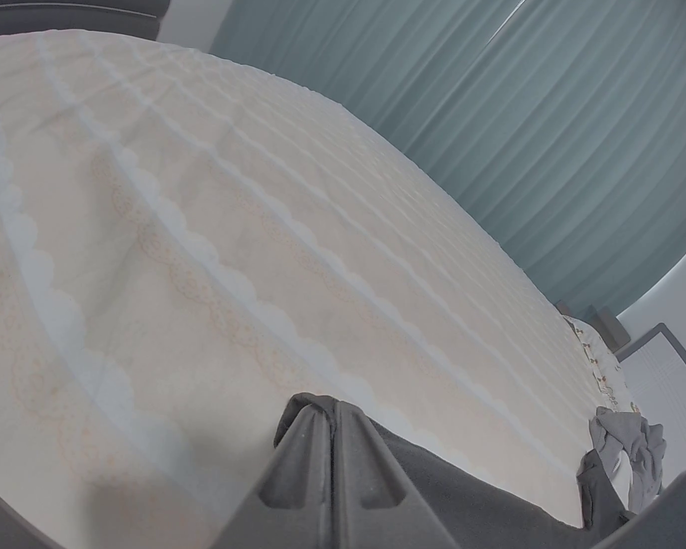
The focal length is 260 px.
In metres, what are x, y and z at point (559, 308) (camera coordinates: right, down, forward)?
(1.324, 0.202, 1.304)

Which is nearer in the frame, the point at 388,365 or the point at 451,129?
the point at 388,365

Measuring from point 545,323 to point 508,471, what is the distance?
0.66m

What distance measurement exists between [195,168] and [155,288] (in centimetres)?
11.1

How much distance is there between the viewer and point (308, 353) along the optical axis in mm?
127

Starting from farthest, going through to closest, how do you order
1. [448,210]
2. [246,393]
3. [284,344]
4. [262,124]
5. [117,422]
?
[448,210] > [262,124] > [284,344] > [246,393] > [117,422]

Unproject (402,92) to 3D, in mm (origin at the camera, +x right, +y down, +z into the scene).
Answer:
(320, -944, 1167)

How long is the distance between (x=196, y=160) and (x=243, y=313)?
0.448 ft

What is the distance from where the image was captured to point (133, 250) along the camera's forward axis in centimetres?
10.0

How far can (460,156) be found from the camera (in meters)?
1.20

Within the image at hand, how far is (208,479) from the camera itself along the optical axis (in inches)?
2.60

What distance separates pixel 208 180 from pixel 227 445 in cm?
16.7

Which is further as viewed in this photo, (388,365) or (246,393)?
(388,365)

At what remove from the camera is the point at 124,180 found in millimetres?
119

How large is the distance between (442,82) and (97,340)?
5.055 feet

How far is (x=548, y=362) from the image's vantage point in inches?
15.90

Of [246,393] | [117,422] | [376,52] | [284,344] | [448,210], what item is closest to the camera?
[117,422]

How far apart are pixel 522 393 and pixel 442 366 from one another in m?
0.16

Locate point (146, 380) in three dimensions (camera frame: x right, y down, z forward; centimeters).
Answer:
(-7.0, 3.8, 7.4)

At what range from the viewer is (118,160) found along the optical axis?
0.405 feet

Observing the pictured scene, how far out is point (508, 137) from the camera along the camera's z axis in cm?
108.2

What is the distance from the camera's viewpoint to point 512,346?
32.4cm
